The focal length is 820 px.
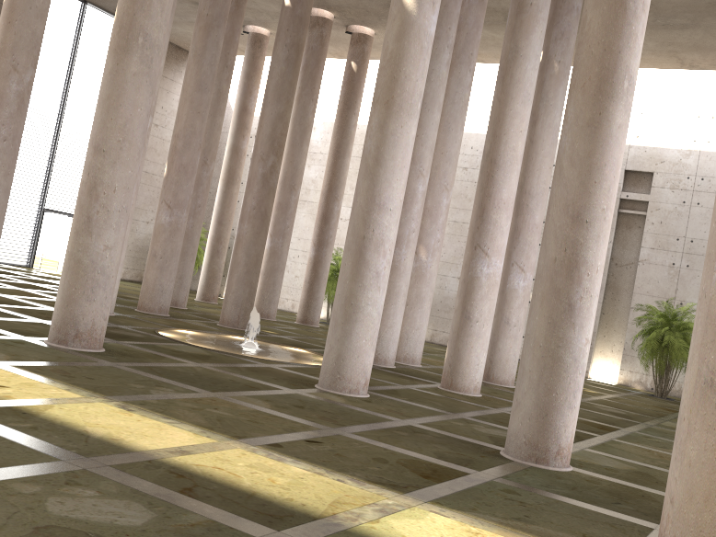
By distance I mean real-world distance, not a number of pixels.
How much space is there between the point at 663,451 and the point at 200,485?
360 inches

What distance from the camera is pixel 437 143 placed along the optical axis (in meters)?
20.2

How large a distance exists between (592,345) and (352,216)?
57.8 ft

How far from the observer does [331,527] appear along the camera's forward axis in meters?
5.85

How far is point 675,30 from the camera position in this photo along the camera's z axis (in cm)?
2297

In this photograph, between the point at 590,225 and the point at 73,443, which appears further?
the point at 590,225

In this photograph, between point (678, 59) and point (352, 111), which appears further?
point (352, 111)

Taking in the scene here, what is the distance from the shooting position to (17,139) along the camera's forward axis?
1541cm

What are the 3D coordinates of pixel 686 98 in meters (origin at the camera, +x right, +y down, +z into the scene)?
(11.18, -5.78, 27.46)

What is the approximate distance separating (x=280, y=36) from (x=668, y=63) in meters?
12.9

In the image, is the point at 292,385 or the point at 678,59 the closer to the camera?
the point at 292,385

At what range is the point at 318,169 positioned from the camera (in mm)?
34519

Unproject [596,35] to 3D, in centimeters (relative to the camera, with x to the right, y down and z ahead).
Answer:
(292, -285, 985)

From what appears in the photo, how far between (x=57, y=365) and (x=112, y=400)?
1.96 m

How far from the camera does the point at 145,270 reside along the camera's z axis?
2097 centimetres

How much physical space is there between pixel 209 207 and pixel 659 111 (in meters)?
19.8

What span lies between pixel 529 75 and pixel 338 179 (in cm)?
1273

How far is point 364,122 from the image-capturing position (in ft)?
110

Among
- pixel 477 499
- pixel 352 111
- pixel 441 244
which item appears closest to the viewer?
pixel 477 499

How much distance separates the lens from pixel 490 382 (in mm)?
19144

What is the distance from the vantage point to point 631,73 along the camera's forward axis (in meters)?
9.84

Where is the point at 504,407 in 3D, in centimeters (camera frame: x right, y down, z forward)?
(268, 254, 1493)

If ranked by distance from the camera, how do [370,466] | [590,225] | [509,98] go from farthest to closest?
[509,98] → [590,225] → [370,466]
